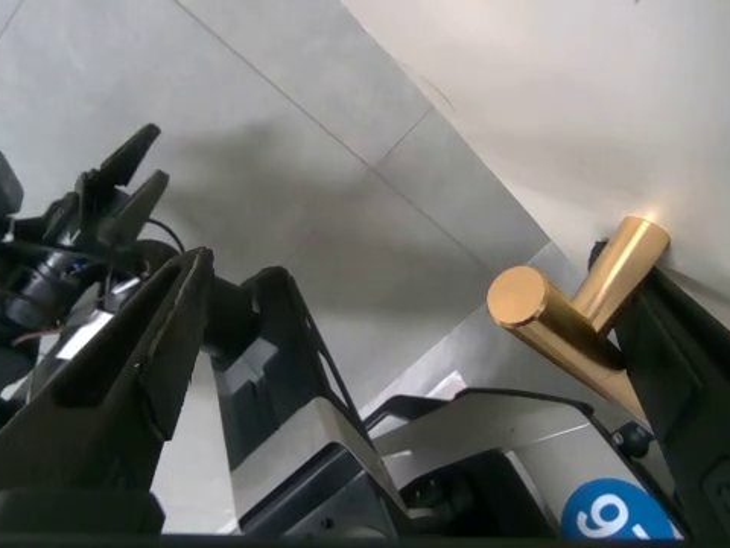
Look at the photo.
Not the pixel distance, the real one: how far is the point at (x=569, y=425) from the point at (x=43, y=184)?
Straight line: 61.6 centimetres.
Not the pixel distance, the real one: how far is the point at (x=320, y=239) from the point at (x=367, y=486)?
Straight line: 38.3 centimetres.
Not the pixel distance, the real one: how far is the point at (x=345, y=446) from the point at (x=288, y=174)?
Straight line: 35.6 centimetres.
What depth does the camera see the point at (x=320, y=239) at?
The depth is 70.6 centimetres.
